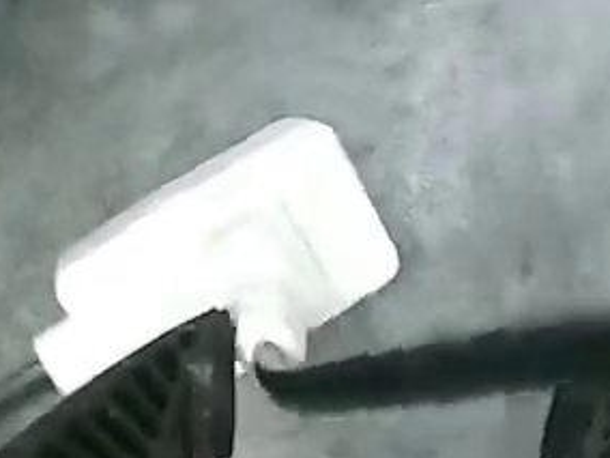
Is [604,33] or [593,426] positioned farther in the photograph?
[604,33]

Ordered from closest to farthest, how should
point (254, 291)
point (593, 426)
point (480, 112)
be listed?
point (593, 426), point (254, 291), point (480, 112)

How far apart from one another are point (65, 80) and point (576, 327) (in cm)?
10.2

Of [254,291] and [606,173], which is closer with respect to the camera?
[254,291]

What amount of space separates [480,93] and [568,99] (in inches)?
0.66

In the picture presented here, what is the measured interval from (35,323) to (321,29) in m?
0.068

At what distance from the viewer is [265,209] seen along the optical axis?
0.141 meters

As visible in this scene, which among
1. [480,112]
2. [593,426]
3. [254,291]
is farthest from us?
[480,112]

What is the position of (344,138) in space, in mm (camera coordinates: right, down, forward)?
(7, -15, 164)

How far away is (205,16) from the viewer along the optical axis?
0.155m

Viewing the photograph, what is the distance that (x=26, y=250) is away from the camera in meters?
0.158

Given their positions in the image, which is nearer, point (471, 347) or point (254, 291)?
point (254, 291)

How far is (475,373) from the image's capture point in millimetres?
178

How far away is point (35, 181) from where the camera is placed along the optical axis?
0.511ft

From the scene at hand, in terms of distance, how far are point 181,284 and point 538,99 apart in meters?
0.072

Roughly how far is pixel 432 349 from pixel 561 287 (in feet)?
0.088

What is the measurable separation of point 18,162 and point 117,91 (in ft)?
0.063

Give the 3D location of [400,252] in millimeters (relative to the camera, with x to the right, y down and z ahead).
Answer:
(17, 4, 171)

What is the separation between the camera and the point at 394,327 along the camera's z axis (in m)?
0.173

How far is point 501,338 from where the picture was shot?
17.8 centimetres

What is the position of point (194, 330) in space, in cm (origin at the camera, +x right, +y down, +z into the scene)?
(-1.5, 1.3, 12.8)

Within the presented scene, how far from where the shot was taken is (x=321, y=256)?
14.5 centimetres

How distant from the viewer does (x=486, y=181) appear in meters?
0.171
